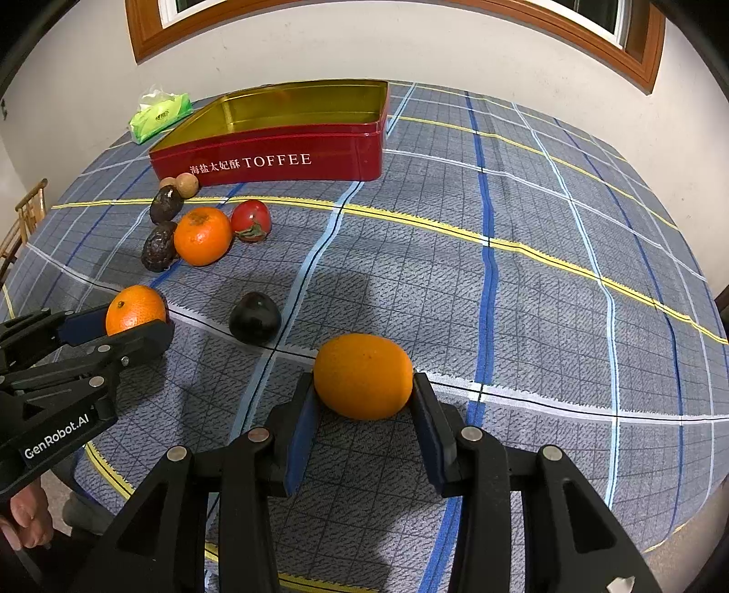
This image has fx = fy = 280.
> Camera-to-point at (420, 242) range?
175 mm
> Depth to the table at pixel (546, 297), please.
154 mm
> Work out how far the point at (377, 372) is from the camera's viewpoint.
102 mm
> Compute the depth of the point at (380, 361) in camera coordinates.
104 mm
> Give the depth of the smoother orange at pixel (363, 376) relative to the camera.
101 mm
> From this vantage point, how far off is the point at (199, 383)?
127 mm
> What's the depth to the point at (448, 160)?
237 mm
